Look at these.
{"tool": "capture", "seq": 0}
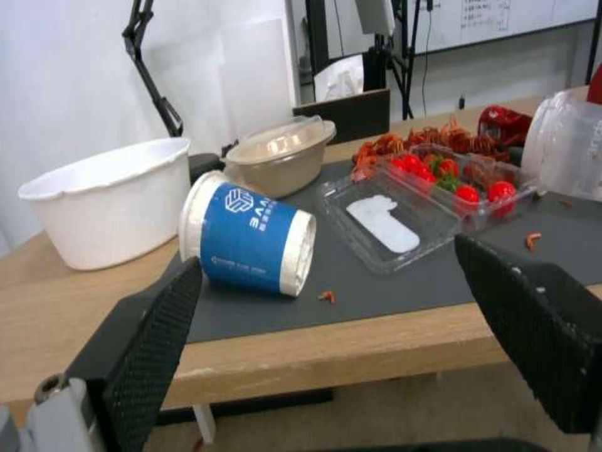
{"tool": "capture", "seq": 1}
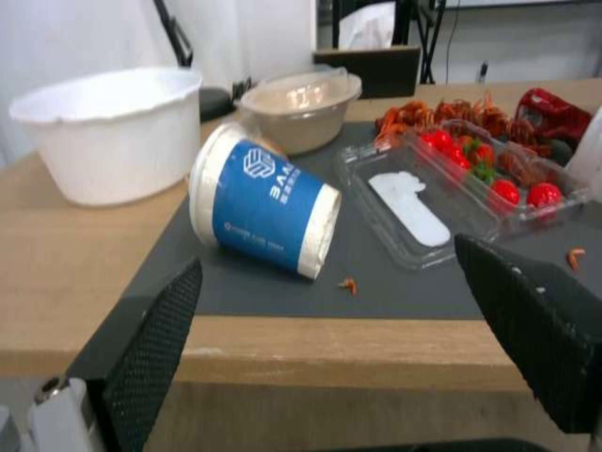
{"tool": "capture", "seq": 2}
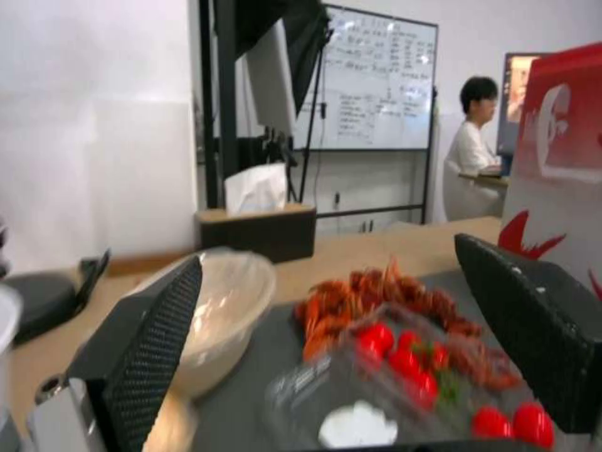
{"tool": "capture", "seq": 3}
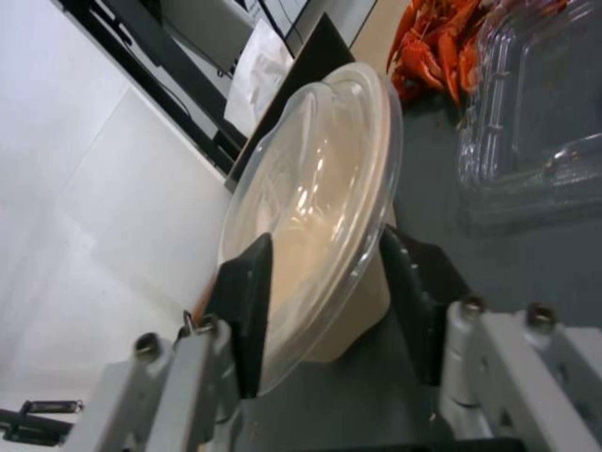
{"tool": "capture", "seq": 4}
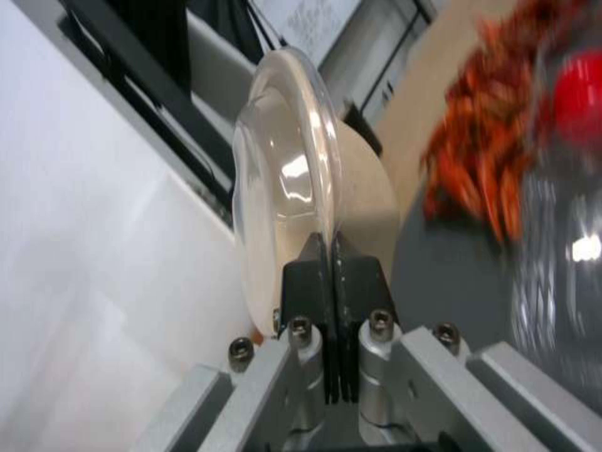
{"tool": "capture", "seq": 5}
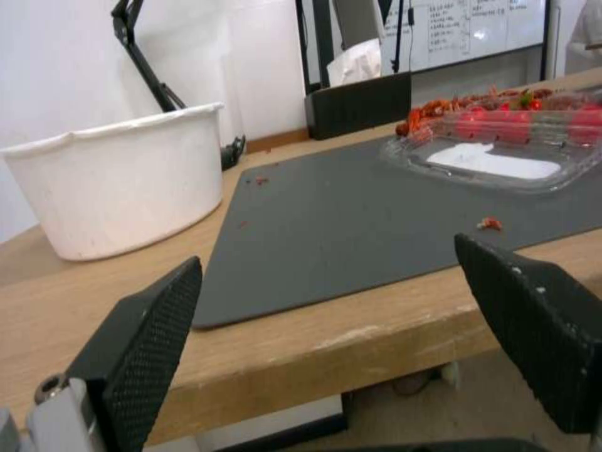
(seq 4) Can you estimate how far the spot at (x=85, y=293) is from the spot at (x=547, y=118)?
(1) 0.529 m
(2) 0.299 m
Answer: 1
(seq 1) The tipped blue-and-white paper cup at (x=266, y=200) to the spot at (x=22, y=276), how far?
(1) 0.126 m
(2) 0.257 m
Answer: 2
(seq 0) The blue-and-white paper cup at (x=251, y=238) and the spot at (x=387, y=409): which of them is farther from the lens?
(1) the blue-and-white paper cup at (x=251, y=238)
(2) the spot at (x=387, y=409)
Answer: 2
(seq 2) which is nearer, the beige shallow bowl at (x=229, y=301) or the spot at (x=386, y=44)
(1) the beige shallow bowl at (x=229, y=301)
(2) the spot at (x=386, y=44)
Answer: 1
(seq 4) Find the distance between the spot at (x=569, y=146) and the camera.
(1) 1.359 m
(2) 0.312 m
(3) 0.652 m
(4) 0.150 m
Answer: 4
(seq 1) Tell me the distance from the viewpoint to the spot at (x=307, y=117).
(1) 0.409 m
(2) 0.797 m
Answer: 1
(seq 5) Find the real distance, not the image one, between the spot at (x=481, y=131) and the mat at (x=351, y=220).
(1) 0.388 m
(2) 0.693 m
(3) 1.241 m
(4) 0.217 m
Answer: 4
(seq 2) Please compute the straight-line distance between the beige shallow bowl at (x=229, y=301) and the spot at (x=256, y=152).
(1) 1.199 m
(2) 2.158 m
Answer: 2
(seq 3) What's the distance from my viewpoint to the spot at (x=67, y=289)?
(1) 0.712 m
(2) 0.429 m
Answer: 2
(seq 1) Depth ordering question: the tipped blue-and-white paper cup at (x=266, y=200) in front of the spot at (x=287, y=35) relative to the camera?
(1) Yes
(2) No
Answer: 1
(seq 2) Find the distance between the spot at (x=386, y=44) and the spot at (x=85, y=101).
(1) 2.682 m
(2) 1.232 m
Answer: 1
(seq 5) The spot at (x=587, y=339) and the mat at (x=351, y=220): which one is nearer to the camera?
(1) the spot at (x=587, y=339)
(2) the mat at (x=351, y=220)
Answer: 1
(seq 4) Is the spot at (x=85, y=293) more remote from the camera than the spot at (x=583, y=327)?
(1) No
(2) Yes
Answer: 2
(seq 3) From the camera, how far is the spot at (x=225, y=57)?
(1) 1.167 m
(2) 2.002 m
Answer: 1
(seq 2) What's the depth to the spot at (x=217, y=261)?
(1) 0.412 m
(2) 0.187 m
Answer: 1
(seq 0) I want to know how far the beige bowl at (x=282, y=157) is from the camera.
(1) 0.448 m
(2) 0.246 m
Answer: 1
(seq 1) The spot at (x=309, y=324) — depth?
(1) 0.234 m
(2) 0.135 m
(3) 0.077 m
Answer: 1
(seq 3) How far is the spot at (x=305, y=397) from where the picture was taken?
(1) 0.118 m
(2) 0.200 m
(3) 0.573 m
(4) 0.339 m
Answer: 2
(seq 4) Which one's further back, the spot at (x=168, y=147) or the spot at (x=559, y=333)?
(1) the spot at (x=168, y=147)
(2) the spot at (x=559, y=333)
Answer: 1
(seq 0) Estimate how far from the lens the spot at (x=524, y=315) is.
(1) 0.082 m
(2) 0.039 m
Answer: 1
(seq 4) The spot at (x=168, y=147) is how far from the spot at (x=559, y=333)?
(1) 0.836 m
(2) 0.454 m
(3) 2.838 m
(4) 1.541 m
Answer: 2
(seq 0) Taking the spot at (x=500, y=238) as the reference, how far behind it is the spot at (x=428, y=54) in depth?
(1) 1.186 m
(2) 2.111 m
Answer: 2
